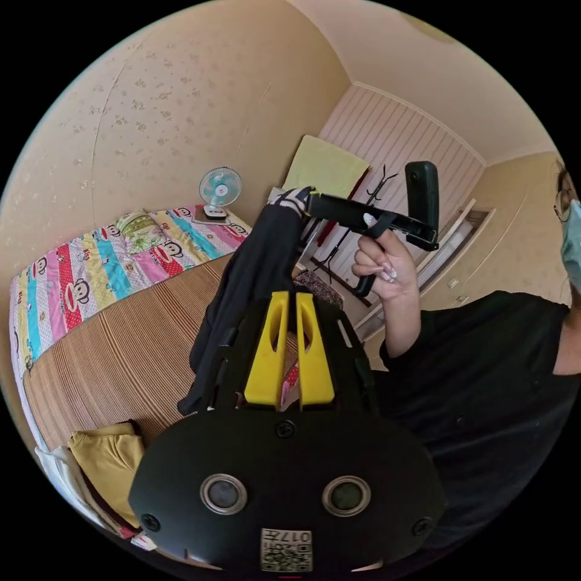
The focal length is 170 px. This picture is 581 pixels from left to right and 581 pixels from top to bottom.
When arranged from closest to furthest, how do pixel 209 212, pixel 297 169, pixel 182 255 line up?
1. pixel 182 255
2. pixel 209 212
3. pixel 297 169

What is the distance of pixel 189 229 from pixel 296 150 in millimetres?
2189

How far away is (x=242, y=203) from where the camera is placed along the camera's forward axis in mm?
2214

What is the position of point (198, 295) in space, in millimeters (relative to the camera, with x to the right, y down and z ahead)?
(-589, -8, 966)

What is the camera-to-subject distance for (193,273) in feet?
3.47

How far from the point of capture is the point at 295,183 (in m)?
2.40

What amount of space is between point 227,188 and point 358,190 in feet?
6.50

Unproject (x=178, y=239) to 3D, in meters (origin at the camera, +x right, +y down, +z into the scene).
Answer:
(-0.957, -0.474, 1.188)

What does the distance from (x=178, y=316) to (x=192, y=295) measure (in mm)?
174

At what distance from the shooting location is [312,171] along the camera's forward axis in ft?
7.23

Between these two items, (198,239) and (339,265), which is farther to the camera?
(339,265)

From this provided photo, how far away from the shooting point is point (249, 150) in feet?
5.26

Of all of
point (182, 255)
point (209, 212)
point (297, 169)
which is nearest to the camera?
point (182, 255)

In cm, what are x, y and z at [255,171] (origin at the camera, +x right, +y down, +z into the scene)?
(-52.3, -172.8, 195.1)

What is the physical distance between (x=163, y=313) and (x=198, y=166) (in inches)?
60.57

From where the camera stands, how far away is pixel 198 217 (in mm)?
1502

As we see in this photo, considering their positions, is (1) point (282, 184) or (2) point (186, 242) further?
(1) point (282, 184)

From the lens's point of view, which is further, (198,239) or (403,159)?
(403,159)

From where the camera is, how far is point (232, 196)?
4.994ft

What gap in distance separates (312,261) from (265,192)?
57.62 inches

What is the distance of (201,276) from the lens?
1070 mm

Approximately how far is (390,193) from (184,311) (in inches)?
118.16

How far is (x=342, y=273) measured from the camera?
297.6 cm
